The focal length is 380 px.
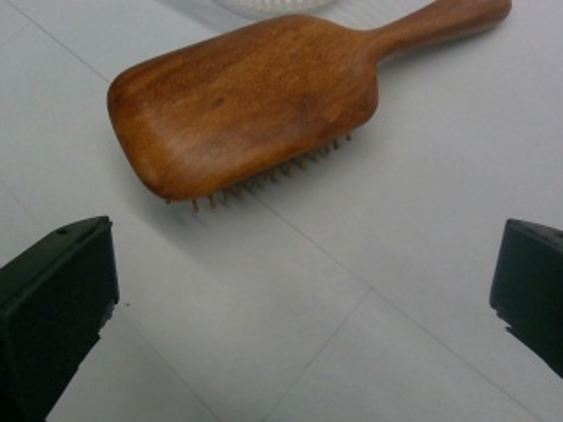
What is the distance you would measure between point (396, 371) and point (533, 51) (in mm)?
202

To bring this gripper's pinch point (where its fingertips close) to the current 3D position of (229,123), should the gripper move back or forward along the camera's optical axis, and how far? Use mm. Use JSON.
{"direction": "forward", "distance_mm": 59}

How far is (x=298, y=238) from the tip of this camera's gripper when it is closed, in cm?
8.9

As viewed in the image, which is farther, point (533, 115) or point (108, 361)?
point (533, 115)

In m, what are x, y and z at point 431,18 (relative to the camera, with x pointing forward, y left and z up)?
(0.218, -0.085, 0.109)

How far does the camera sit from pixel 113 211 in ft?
0.703

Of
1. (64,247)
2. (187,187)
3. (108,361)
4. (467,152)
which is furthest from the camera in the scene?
(467,152)

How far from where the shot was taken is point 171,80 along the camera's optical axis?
0.178 m

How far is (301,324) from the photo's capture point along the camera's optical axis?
0.185 meters

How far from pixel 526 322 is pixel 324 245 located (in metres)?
0.118

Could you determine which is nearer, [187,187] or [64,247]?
[64,247]

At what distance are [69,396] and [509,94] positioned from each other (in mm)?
284

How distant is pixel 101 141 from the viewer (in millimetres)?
232

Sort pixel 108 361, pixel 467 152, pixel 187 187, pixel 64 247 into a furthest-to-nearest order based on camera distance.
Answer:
pixel 467 152
pixel 108 361
pixel 187 187
pixel 64 247

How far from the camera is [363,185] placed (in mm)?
209

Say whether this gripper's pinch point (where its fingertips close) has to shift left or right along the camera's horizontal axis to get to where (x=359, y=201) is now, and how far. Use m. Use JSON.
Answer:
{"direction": "right", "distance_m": 0.037}

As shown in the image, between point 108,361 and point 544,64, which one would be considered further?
point 544,64

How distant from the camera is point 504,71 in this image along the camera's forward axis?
22.8 cm

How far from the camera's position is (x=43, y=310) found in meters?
0.063

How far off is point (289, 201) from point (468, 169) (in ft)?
0.319

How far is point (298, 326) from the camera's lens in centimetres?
18.5

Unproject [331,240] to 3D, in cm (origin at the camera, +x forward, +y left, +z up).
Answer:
(19.9, -2.6, -1.5)

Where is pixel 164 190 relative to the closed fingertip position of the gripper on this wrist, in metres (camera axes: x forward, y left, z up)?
(0.051, 0.055, 0.015)

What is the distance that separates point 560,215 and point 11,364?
0.229 metres

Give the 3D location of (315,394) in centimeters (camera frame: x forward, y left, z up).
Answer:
(17.4, -1.5, -8.4)

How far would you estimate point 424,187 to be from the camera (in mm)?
206

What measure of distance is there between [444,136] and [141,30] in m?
0.212
